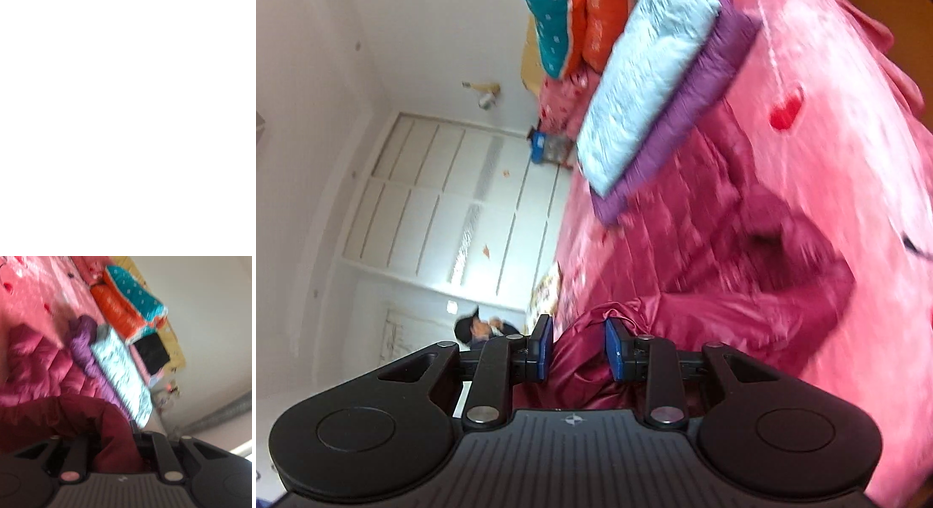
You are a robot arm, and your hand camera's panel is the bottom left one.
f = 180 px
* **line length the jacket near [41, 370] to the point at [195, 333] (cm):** 191.8
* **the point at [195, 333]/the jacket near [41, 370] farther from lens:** point at [195, 333]
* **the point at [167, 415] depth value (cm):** 213.7
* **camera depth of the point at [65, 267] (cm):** 100.2
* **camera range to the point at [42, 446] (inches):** 3.1
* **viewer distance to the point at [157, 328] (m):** 1.705
